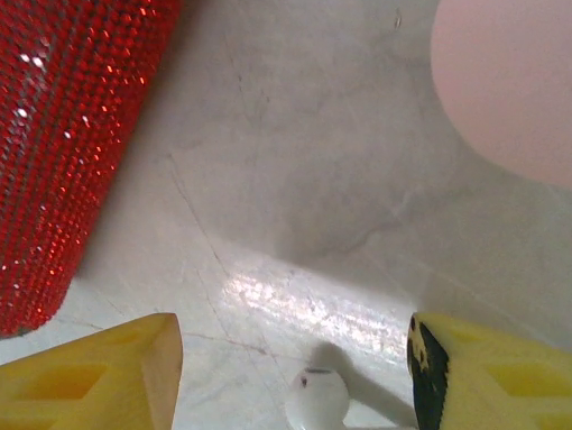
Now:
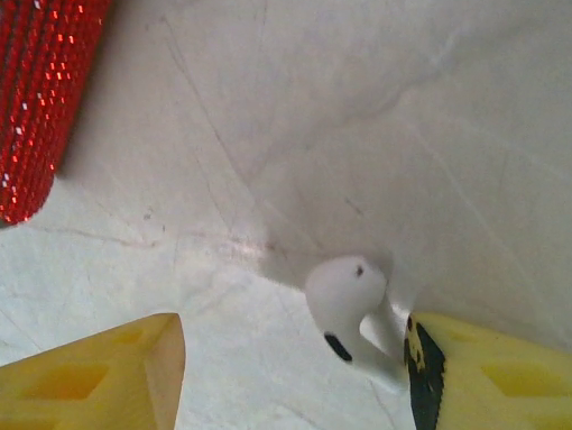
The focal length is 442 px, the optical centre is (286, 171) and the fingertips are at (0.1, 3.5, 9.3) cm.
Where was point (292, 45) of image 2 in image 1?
[277, 188]
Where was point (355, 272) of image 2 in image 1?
[333, 381]
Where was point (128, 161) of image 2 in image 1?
[137, 268]
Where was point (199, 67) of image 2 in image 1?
[199, 198]
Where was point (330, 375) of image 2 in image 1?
out of view
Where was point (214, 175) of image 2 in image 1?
[213, 287]
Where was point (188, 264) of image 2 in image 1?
[190, 360]
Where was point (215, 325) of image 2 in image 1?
[214, 414]
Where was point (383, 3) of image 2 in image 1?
[352, 163]
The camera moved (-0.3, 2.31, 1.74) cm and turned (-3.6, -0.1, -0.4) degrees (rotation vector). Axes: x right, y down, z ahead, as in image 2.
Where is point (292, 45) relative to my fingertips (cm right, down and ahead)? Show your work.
Match in image 1: (277, 188)
Lens distortion: small
Corrected for the turn = (277, 188) rotated by (3.6, 0.1, 0.4) degrees = (278, 160)
Parallax in y = 160 - 45 = 115 px
Pixels from centre = 160 - 171 = -11 px
Depth = (focal length × move down - pixels from centre × move ahead) / parallax = (442 × 2.31 - (-11) × 1.74) / 115 = (1021.02 - (-19.14)) / 115 = 1040.16 / 115 = 9.0 cm
Right of the camera = (x - centre x) × depth / focal length = (292 - 286) × 9.0 / 442 = 0.1 cm
Down from the camera = (y - centre y) × depth / focal length = (45 - 171) × 9.0 / 442 = -2.6 cm
From the fingertips = (right, down, depth) - fingertips = (0.1, -2.6, 9.0) - (0.1, 3.5, 9.3) = (0.0, -6.1, -0.3) cm
Between the fingers? no
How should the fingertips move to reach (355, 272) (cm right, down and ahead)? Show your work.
Match in image 1: (333, 381)
Lens distortion: small
Corrected for the turn = (333, 381) rotated by (3.6, 0.1, 0.4) degrees = (331, 348)
Parallax in y = 348 - 272 = 76 px
Pixels from centre = 348 - 171 = 177 px
Depth = (focal length × move down - pixels from centre × move ahead) / parallax = (442 × 2.31 - 177 × 1.74) / 76 = (1021.02 - 307.98) / 76 = 713.04 / 76 = 9.4 cm
Right of the camera = (x - centre x) × depth / focal length = (355 - 286) × 9.4 / 442 = 1.5 cm
Down from the camera = (y - centre y) × depth / focal length = (272 - 171) × 9.4 / 442 = 2.1 cm
From the fingertips = (right, down, depth) - fingertips = (1.5, 2.1, 9.4) - (0.1, 3.5, 9.3) = (1.4, -1.4, 0.1) cm
Between the fingers? maybe
